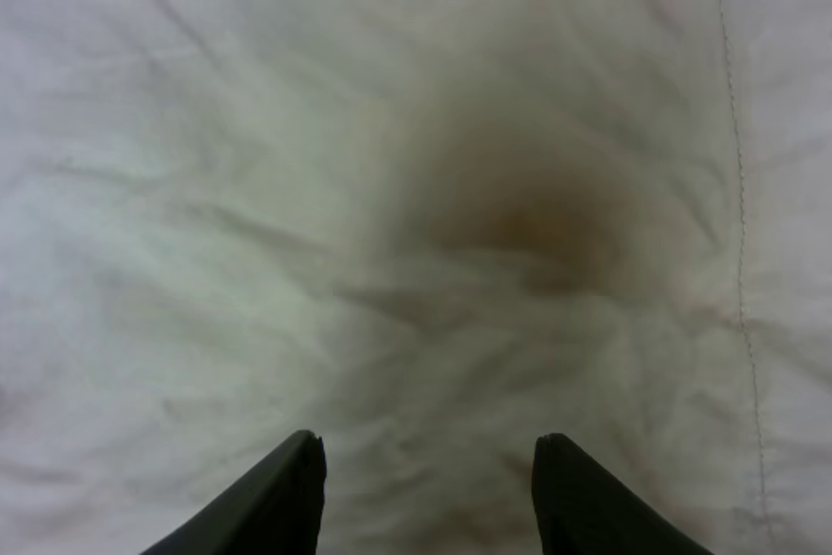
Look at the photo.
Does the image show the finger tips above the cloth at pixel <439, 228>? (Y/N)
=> N.
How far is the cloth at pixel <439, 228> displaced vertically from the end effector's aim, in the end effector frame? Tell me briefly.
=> Approximately 26 millimetres up.
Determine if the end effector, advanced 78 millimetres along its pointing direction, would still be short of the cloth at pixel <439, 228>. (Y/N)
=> N
